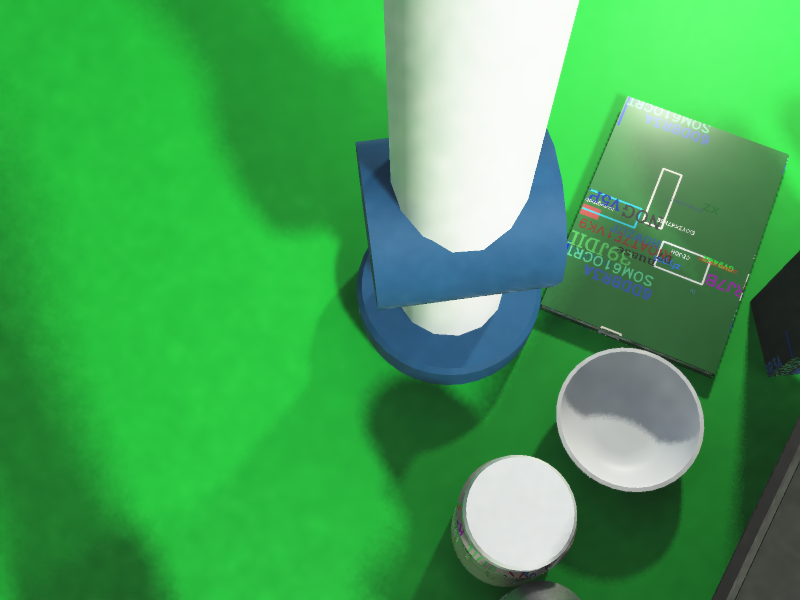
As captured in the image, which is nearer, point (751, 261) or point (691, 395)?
point (691, 395)

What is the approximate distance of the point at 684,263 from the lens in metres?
0.738

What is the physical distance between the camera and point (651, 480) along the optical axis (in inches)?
26.46

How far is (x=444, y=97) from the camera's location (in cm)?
40.4

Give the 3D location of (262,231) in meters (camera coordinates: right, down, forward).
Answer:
(-0.113, -0.056, 0.764)

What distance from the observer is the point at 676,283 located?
0.732 m

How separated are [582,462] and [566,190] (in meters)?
0.231

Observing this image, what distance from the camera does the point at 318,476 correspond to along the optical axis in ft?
2.272

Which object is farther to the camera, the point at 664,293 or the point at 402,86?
the point at 664,293

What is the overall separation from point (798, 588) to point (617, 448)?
0.161m

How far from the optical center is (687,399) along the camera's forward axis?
27.07 inches

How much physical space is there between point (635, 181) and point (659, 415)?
0.639 feet

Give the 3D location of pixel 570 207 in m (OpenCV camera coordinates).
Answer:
(0.141, -0.076, 0.769)

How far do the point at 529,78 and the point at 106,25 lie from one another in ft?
1.856

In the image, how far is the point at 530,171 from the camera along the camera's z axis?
0.500 m

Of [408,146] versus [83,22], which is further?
[83,22]

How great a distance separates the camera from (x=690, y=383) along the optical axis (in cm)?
68.3

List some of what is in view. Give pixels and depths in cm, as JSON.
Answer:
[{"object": "bowl", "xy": [630, 420], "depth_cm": 70.1}]
